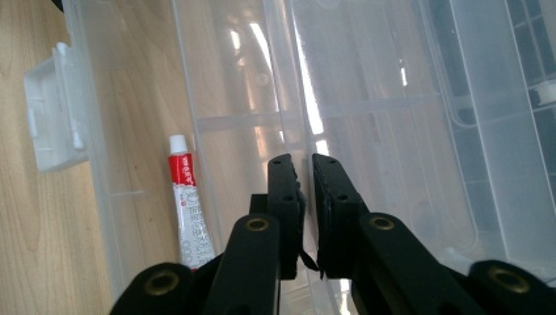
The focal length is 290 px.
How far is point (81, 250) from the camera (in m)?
0.230
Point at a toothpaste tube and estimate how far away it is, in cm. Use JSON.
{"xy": [196, 244], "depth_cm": 24.5}
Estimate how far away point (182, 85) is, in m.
0.277
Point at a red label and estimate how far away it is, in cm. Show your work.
Position in the image: (180, 160)
Edge pixels: (179, 155), (184, 184)
Span in the image = √((184 − 179)² + (184 − 155)²) = 29 px
Real span ≈ 2.5 cm
Distance from the camera = focal length × real span / span in the image = 290 × 2.5 / 29 = 25.0 cm
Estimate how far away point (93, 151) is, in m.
0.162
